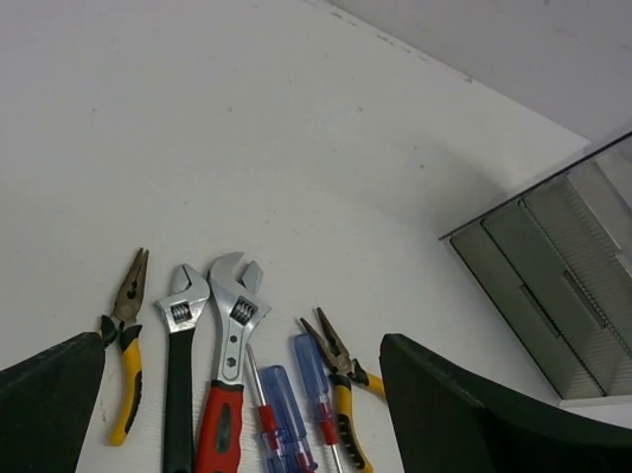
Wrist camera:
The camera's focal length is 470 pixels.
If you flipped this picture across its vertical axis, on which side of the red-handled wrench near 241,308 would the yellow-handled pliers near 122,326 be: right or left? right
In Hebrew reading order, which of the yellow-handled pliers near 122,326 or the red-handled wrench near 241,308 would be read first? the red-handled wrench
